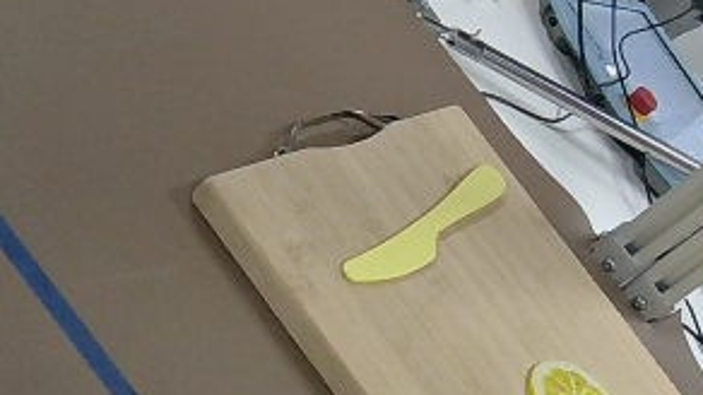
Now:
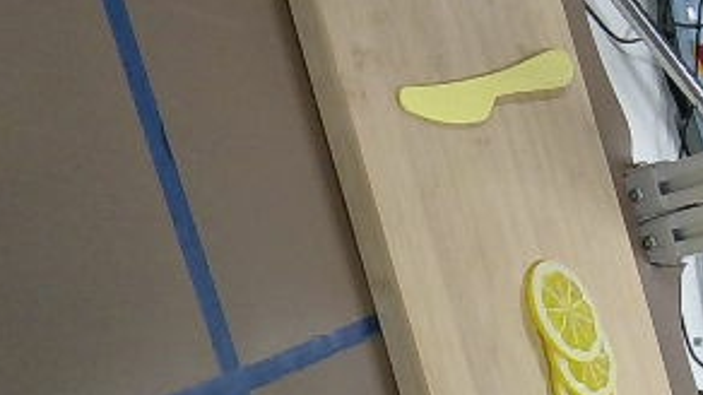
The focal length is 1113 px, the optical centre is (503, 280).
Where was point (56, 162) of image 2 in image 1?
out of view
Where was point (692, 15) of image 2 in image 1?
[612, 71]
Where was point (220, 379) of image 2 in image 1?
out of view
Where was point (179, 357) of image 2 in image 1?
out of view
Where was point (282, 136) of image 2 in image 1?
[249, 351]
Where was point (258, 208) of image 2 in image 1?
out of view
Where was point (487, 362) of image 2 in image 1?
out of view
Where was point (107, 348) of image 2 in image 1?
out of view
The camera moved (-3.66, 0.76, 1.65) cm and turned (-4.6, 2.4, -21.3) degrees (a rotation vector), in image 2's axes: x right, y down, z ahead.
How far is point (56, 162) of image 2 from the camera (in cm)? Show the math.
In image 1: out of view, so can't triangulate
Depth by eye ~ 38.5 cm
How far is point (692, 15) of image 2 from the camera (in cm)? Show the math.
In image 1: (612, 71)
Lens distortion: small
Corrected for the turn = (612, 71) rotated by (4.6, -2.4, 21.3) degrees = (653, 27)
Parallax in x = 653 - 692 = -39 px
Pixels from centre = 653 - 503 = 150 px
Depth = (focal length * move right - pixels from centre * move ahead) / parallax = (1113 * (-3.66) - 150 * 1.65) / (-39) = (-4073.58 - 247.5) / (-39) = -4321.08 / (-39) = 110.8 cm
